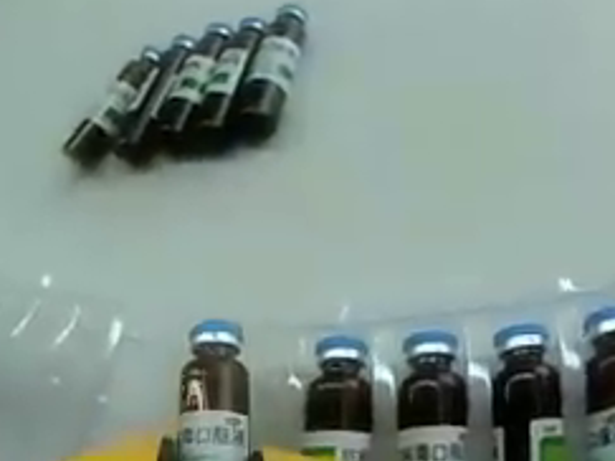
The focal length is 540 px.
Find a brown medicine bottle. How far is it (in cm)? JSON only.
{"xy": [97, 132], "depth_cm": 24.1}
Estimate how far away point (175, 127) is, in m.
0.219
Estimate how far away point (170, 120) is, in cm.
22.2
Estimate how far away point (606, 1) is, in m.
0.178
